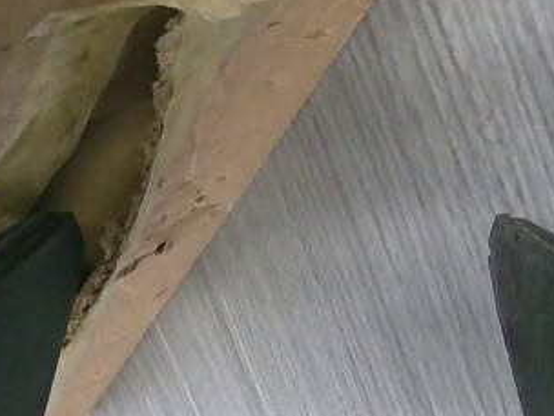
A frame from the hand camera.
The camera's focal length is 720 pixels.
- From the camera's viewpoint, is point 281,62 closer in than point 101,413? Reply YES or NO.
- YES
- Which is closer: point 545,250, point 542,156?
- point 545,250
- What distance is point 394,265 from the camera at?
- roughly 20.0 cm
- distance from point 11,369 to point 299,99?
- roughly 10.1 cm
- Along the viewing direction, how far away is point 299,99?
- roughly 18.8 cm
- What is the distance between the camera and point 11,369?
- roughly 11.9 cm
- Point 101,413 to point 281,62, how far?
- roughly 21.0 cm
